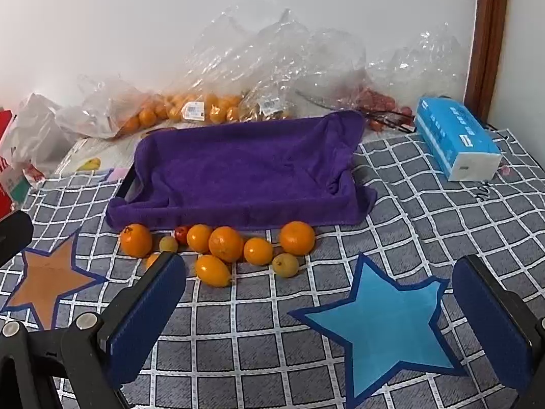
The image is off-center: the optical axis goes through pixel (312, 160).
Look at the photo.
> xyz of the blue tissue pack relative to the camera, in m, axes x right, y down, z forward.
(0.200, -0.018, 0.400)
